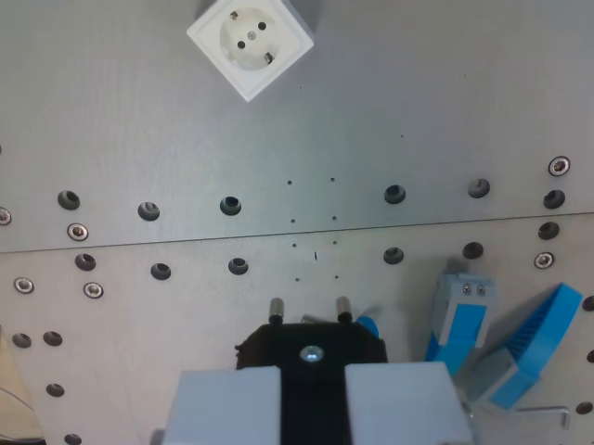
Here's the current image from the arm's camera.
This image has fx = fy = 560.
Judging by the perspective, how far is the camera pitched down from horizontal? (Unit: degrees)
63
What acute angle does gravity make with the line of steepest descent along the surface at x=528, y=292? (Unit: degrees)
90
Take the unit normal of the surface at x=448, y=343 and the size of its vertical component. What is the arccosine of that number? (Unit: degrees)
9
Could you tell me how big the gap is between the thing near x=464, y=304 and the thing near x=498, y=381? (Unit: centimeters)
3.8
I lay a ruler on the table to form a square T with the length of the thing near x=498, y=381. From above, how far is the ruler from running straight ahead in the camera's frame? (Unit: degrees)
59
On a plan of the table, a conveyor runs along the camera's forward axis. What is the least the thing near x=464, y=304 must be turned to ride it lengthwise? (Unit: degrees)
10
